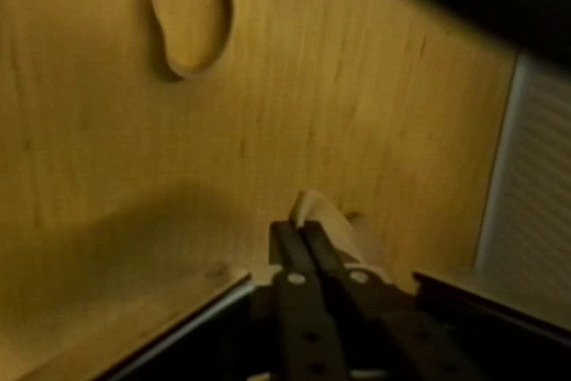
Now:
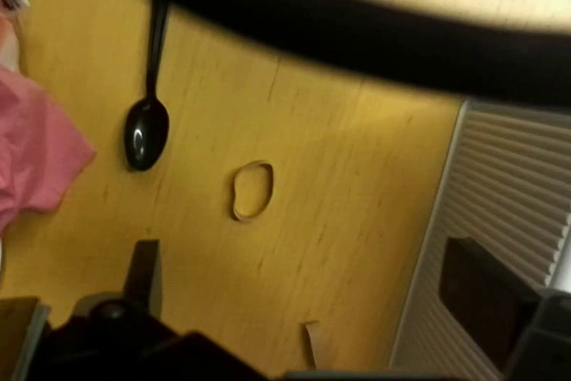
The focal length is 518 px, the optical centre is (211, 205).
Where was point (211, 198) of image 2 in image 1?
[119, 51]
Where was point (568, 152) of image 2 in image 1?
out of view
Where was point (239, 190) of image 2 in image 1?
[168, 19]
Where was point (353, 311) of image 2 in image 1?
[417, 180]
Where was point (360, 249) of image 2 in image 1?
[415, 71]
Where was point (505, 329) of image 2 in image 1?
on the gripper
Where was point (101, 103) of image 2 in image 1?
out of view
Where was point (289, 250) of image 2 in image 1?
[287, 109]
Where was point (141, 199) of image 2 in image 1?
out of view
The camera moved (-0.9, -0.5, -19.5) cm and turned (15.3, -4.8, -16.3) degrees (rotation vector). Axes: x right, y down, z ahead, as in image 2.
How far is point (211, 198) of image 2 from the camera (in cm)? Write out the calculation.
In image 1: (119, 51)
Lens distortion: small
Corrected for the turn = (119, 51) rotated by (-15.3, 4.8, 16.3) degrees = (191, 180)
Disparity in x = 191 - 211 = -20 px
Pixels from centre = 191 - 211 = -20 px
Depth = (focal length × move right - pixels from centre × move ahead) / disparity = (518 × (-0.9) - (-20) × (-19.5)) / (-20) = (-466.2 - 390) / (-20) = -856.2 / (-20) = 42.8 cm
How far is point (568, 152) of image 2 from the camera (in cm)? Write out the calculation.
In image 1: out of view, so can't triangulate
Depth by eye ≈ 24.7 cm
